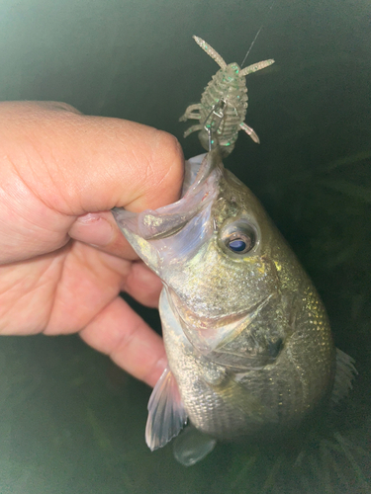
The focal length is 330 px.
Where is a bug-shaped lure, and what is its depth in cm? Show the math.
Pixel: (223, 103)
Edge pixels: (222, 153), (230, 63)
Apparent size = √((230 - 222)² + (153 - 63)²) = 90 px
True size ≈ 4.6 cm
Depth = focal length × true size / apparent size = 330 × 4.6 / 90 = 16.9 cm
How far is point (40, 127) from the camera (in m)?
0.10
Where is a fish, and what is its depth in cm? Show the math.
Pixel: (231, 318)
Edge pixels: (193, 158), (264, 440)
Apparent size = √((264 - 193)² + (440 - 158)²) = 291 px
True size ≈ 11.0 cm
Depth = focal length × true size / apparent size = 330 × 11.0 / 291 = 12.5 cm
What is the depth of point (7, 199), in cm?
10.8
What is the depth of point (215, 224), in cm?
11.1
